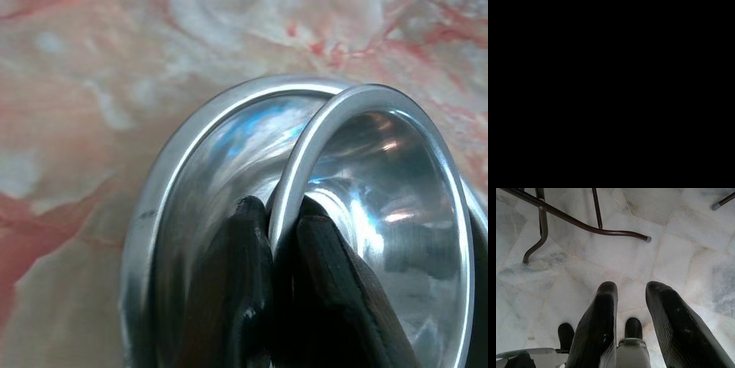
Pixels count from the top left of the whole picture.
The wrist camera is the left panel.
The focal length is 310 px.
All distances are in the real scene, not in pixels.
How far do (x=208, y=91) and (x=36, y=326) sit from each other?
12.6cm

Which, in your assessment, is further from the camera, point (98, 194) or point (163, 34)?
point (163, 34)

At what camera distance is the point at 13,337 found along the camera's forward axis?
100mm

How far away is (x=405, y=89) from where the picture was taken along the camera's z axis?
0.254 metres

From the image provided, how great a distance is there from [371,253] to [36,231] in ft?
0.461

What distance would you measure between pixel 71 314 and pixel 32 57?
11.4 cm

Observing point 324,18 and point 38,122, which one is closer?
point 38,122

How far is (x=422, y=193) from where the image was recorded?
0.451 ft

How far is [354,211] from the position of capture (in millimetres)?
145

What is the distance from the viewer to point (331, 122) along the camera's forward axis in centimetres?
8.9

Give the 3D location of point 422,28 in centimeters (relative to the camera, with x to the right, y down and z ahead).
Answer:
(17.5, -15.6, 31.3)

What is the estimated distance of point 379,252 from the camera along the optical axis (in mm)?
145

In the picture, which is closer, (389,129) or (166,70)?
(389,129)

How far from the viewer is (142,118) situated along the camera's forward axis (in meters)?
0.146

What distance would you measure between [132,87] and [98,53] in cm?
2.4

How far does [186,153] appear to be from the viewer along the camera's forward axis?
0.364 feet

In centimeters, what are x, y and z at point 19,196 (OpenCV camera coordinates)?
(-8.7, 0.5, 11.8)
